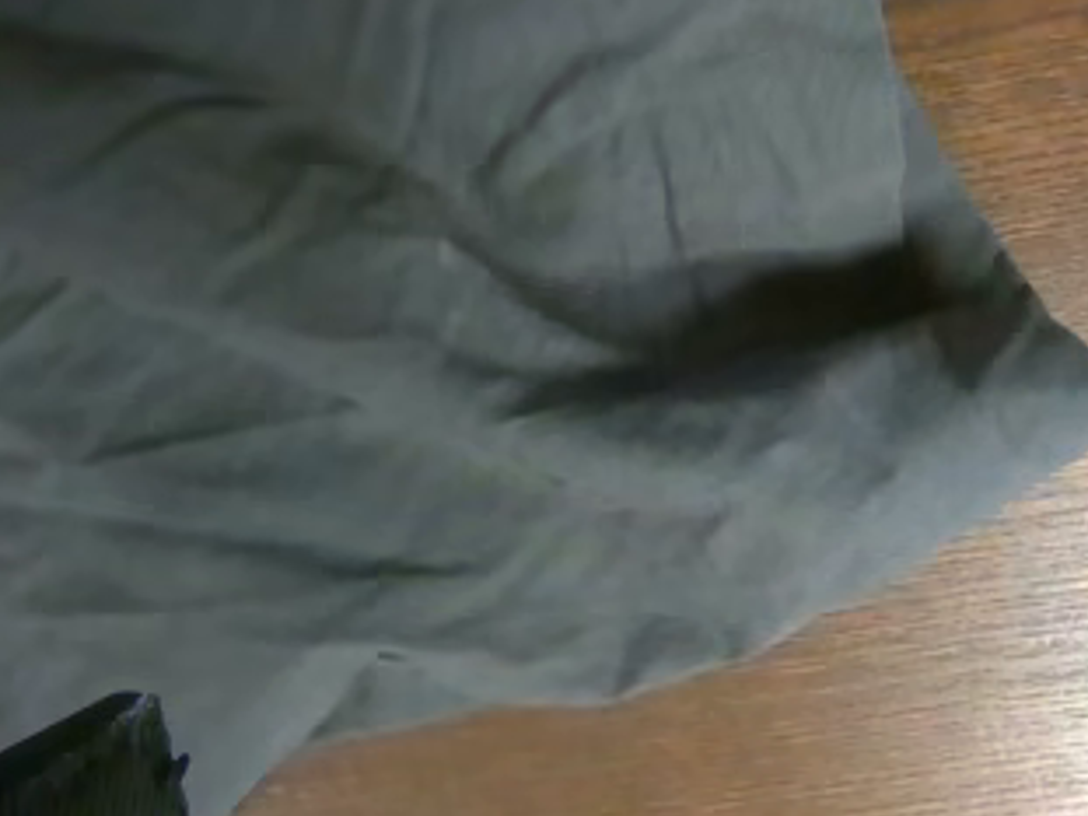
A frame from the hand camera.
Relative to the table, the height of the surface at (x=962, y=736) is 0 centimeters.
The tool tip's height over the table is 16 centimeters.
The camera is 25 centimeters above the table.
